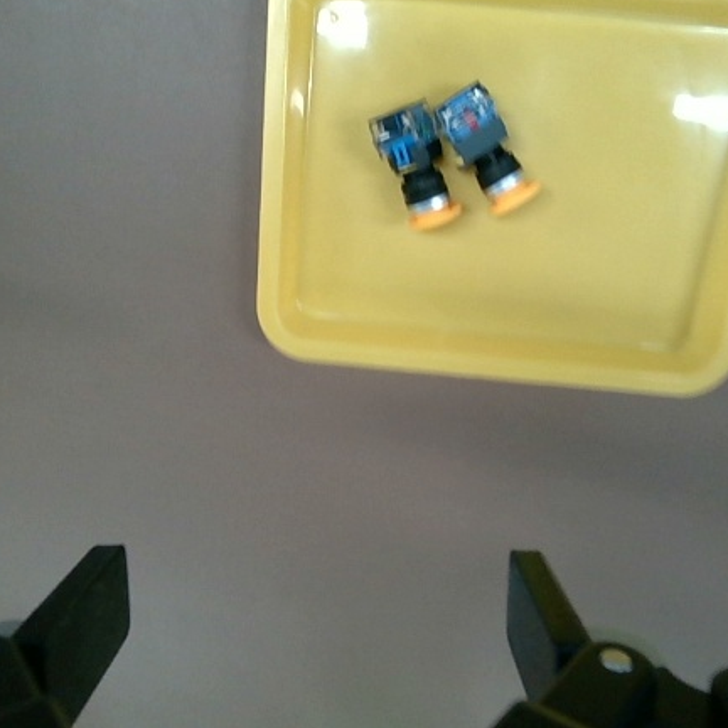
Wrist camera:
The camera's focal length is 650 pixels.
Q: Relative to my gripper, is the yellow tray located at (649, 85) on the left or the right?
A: right
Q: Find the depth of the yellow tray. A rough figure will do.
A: ~17 inches
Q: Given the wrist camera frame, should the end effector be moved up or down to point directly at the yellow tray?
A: up
